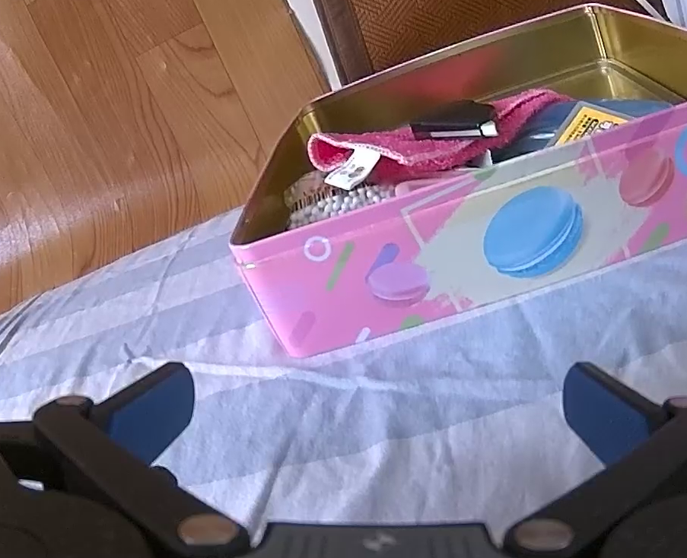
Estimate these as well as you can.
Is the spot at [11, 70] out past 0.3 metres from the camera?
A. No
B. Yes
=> B.
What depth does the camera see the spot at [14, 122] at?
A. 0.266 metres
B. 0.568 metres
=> B.
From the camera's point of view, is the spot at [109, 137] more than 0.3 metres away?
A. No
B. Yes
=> B.
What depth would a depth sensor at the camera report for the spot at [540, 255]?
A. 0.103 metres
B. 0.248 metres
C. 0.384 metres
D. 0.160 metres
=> B.
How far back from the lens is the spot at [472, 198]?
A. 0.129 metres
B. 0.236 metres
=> B.
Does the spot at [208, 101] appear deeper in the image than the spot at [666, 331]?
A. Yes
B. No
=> A.
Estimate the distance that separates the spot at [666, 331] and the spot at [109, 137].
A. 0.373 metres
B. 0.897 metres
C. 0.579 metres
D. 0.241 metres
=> C.
